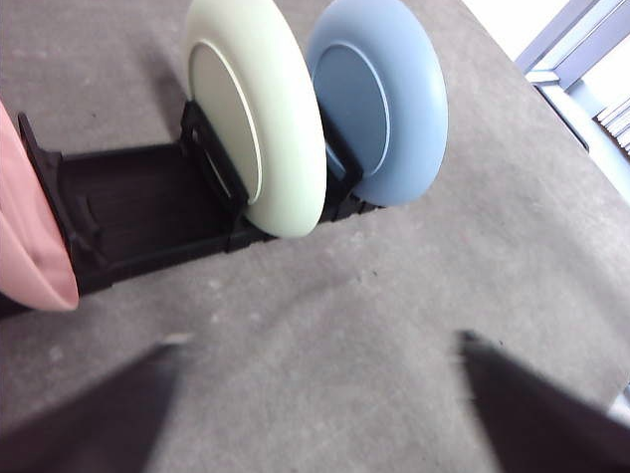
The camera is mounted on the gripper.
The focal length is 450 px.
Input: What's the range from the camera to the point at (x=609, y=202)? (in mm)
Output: 799 mm
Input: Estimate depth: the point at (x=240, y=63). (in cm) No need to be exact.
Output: 27 cm
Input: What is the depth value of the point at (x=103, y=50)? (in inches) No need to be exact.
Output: 19 in
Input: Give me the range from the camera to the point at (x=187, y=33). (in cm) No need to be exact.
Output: 34 cm
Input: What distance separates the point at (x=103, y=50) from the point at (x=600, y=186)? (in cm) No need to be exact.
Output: 82 cm
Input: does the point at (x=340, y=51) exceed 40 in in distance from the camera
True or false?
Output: False
